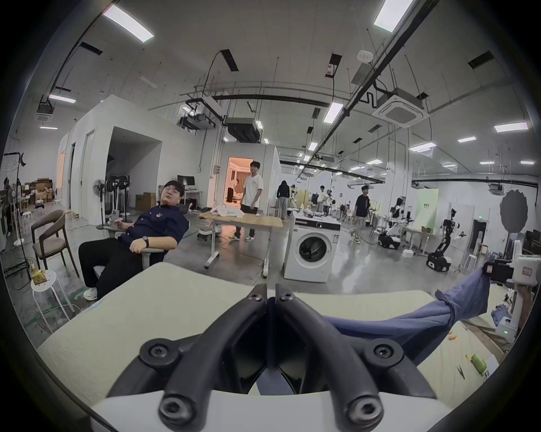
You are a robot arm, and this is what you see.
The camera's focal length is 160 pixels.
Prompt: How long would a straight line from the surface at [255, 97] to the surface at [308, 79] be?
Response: roughly 2.31 meters

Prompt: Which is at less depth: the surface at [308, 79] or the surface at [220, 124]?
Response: the surface at [308, 79]

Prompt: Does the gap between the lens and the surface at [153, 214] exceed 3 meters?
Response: no

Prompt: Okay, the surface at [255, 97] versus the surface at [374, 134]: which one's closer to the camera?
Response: the surface at [255, 97]

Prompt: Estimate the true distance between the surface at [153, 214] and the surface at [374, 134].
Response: roughly 9.90 meters

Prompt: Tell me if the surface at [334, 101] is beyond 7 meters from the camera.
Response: no

